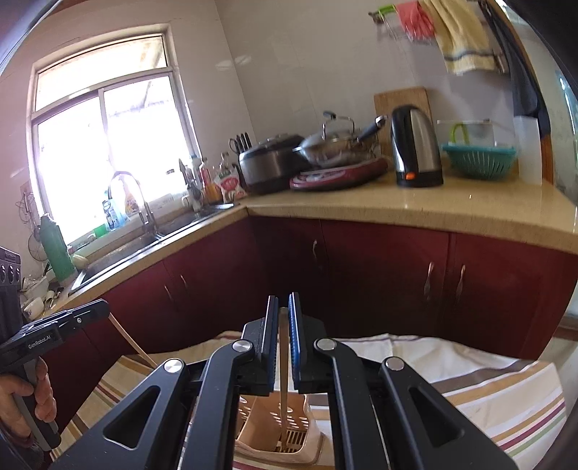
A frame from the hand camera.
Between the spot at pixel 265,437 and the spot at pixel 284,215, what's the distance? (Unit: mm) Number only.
623
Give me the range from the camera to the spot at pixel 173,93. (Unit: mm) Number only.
1143
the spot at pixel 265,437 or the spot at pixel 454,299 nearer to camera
spot at pixel 265,437
